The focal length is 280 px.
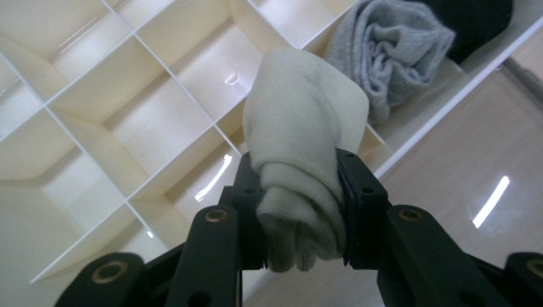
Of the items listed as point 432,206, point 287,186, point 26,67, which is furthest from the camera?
point 432,206

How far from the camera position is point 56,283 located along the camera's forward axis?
0.14 meters

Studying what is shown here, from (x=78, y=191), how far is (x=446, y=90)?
0.729ft

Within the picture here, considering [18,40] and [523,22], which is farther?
[18,40]

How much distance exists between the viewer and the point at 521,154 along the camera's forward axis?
18.9 cm

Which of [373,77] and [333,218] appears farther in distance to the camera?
[373,77]

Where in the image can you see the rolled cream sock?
[301,146]

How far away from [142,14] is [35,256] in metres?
0.16

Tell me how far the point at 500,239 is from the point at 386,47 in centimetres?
15.7

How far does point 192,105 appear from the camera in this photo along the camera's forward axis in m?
0.19

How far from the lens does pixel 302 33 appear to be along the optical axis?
0.19m

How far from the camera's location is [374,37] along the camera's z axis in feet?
0.43

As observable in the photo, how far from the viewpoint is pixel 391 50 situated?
12.2cm

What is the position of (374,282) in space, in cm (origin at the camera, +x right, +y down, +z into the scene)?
(6.8, 8.4, 17.9)

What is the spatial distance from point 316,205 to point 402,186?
0.13 metres

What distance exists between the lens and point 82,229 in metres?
0.18

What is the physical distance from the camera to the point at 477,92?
192 millimetres

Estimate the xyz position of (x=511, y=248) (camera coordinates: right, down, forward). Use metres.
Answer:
(0.160, 0.064, 0.183)
